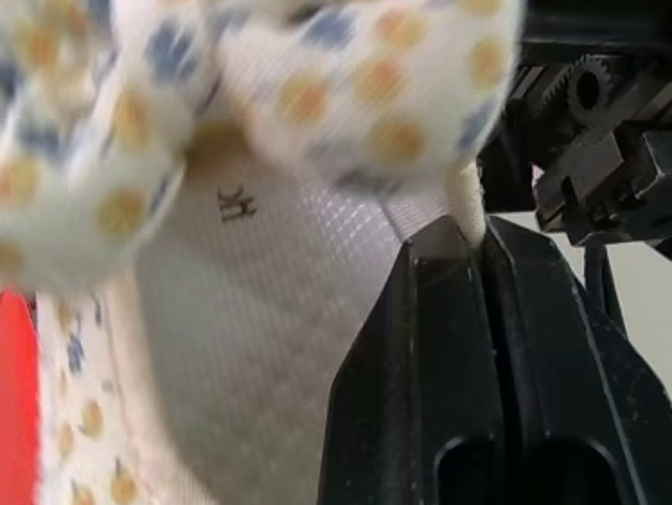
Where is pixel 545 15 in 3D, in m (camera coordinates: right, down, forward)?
(0.034, -0.039, 0.112)

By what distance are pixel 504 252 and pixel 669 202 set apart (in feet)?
0.255

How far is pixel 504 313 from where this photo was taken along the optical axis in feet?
0.230

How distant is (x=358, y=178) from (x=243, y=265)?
0.069 m

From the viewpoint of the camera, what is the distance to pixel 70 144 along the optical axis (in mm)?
65

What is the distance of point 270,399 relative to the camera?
0.121 meters

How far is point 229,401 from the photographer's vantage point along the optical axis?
117 millimetres

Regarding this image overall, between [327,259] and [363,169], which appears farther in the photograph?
[327,259]

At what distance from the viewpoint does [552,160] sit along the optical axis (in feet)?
0.518

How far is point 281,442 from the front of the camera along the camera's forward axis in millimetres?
115

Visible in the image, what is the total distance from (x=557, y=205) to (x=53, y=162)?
0.386 ft

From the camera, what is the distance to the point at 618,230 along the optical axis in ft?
0.486

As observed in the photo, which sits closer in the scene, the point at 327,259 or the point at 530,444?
the point at 530,444

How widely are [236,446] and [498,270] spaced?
5.6 cm

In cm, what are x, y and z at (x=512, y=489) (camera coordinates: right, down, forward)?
(1.6, 2.1, 6.3)

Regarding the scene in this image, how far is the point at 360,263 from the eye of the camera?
0.450 ft
